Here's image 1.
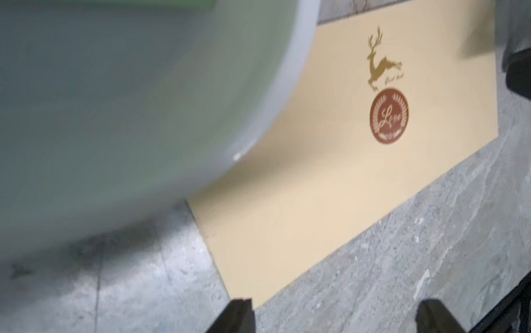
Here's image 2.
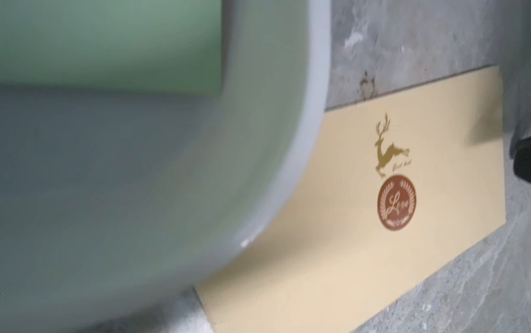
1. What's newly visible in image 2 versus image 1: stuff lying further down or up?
up
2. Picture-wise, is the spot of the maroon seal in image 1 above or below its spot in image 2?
above
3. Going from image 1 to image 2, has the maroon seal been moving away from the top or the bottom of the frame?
the top
